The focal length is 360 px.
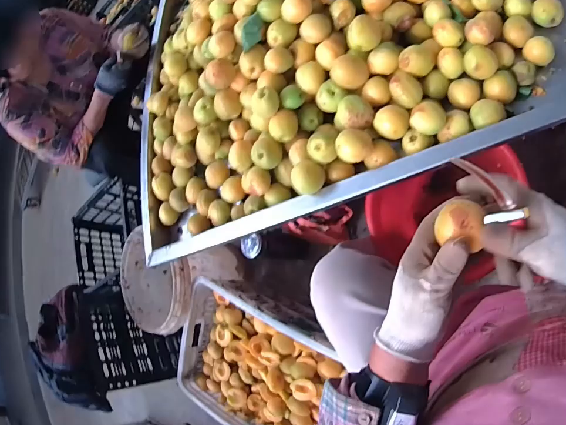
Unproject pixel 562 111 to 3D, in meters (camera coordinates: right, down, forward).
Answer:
(0.333, -0.119, 0.328)

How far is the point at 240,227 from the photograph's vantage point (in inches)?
23.16

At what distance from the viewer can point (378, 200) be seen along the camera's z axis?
0.682m

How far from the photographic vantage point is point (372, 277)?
461mm

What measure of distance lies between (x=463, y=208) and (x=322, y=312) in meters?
0.270

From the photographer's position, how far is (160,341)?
1.269m

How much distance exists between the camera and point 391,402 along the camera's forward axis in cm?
27.4

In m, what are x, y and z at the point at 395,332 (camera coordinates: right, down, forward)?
(0.094, 0.110, 0.302)

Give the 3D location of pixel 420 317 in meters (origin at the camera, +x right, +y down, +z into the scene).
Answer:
(0.113, 0.094, 0.287)

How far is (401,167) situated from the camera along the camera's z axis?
0.448 metres

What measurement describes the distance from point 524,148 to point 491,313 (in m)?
0.479

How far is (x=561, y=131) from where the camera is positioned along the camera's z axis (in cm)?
62.4

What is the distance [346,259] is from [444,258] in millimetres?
220

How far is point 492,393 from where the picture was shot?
0.235 meters

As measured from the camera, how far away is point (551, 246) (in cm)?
22.4
